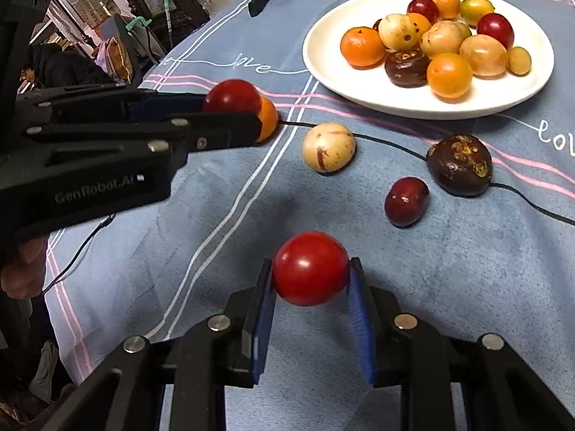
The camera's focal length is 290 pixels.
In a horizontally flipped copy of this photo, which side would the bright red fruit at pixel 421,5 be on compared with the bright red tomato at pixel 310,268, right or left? Left
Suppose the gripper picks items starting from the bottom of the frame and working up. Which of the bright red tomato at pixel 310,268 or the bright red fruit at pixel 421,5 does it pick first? The bright red tomato
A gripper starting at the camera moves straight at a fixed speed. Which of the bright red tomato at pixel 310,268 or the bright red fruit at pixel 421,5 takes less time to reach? The bright red tomato
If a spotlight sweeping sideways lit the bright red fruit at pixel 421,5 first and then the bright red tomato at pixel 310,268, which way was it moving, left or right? Left
